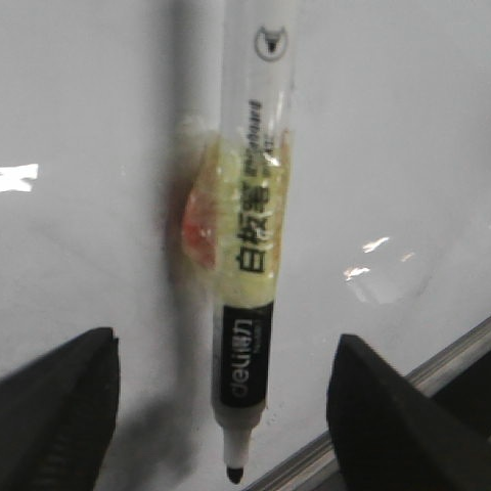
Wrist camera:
The marker located at (252, 169) - up or down from the gripper axis in the wrist image?

up

Where does the marker located at (252, 169) sit laterally compared with the fingertips in meters?

0.006 metres right

So how far away from us is the marker located at (252, 169) in this picture in meters?

0.100 metres

